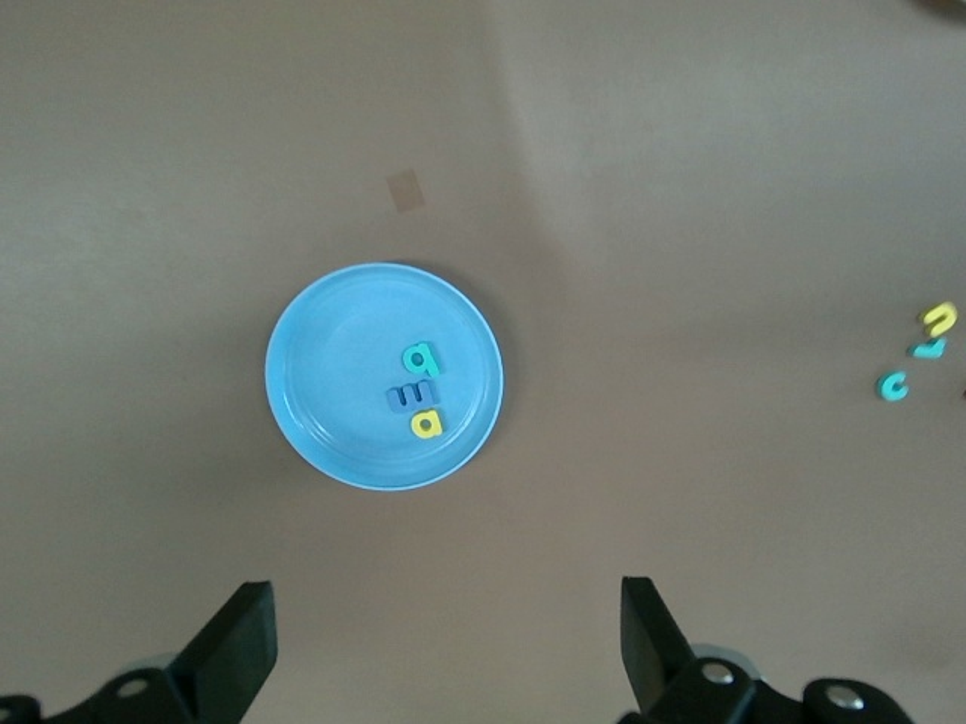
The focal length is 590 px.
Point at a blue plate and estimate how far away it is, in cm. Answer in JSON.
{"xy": [384, 368], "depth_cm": 50.8}
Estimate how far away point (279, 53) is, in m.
0.444
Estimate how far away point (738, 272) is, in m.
0.498
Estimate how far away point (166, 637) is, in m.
0.580
